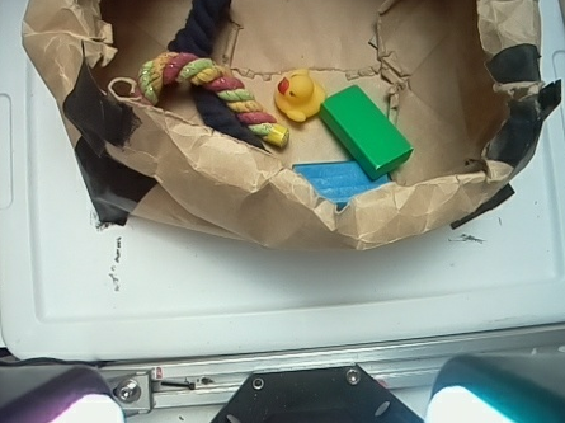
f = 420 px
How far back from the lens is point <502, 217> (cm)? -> 31.0
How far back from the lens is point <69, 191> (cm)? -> 29.4
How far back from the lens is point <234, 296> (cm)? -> 29.0
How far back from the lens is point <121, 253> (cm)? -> 29.0
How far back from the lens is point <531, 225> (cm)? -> 31.2
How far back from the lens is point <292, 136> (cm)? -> 30.0
